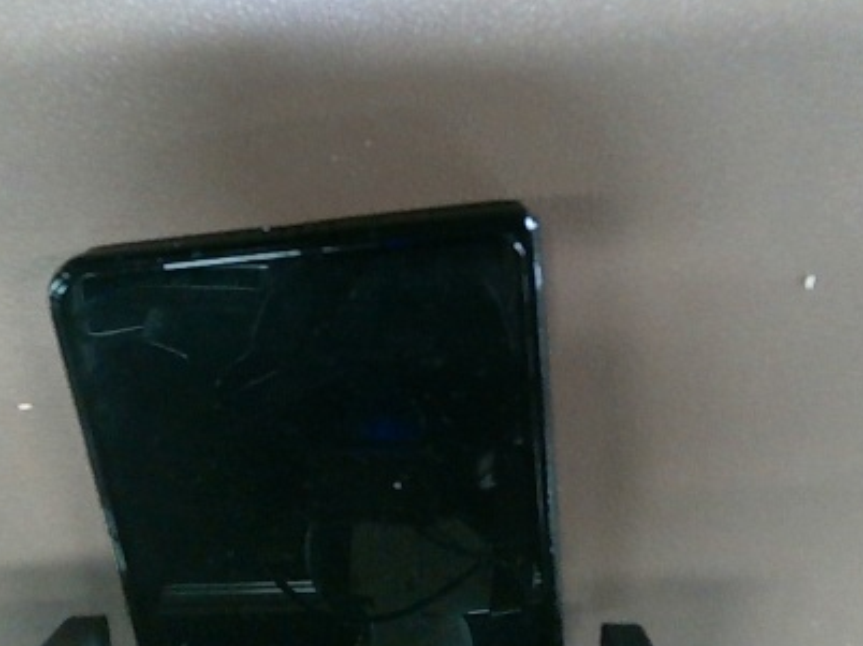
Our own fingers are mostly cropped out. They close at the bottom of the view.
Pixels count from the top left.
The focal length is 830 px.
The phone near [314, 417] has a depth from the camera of 121 mm.
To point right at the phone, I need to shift 5 mm left and 53 mm up.
